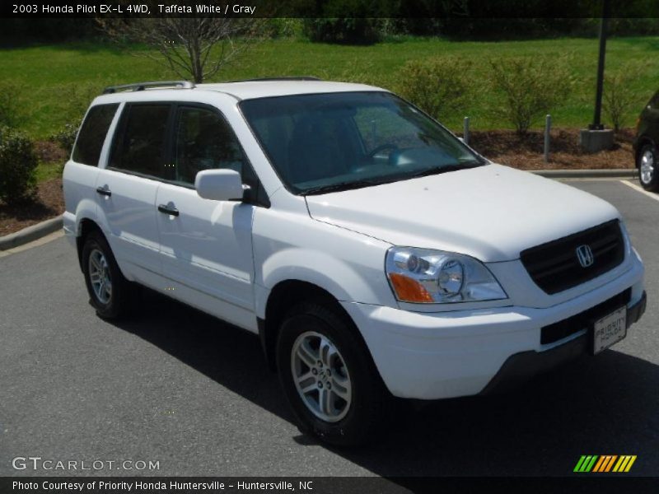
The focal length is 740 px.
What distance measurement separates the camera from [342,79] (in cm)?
1839

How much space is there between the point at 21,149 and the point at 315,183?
7.92m

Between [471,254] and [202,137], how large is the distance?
2.20 meters

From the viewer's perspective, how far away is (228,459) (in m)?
3.96

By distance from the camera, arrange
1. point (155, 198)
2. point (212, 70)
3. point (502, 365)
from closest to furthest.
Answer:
point (502, 365), point (155, 198), point (212, 70)

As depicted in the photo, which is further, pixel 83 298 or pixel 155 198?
pixel 83 298

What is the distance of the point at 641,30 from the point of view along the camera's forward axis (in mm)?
47406

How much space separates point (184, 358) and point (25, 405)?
1.13 m

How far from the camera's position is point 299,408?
415 cm

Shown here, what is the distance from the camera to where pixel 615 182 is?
11820 mm

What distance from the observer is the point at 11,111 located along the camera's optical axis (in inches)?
620

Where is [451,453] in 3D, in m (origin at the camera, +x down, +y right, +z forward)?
(1.08, 0.64, 3.89)

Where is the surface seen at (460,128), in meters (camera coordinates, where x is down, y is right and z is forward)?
(-2.86, 3.16, 17.95)

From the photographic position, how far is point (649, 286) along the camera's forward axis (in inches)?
250

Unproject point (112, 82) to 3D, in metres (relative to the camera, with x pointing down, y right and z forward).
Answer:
(-5.76, -7.61, 26.00)

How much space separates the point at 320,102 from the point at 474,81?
1144cm

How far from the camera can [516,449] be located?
388 cm

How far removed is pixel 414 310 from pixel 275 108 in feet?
6.19

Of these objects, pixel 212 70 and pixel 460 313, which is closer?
pixel 460 313

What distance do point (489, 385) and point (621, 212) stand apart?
6793 mm

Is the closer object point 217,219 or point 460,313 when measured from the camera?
point 460,313

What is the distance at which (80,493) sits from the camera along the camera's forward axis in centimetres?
377

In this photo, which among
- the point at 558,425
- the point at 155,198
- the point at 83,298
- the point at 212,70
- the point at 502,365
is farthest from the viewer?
the point at 212,70
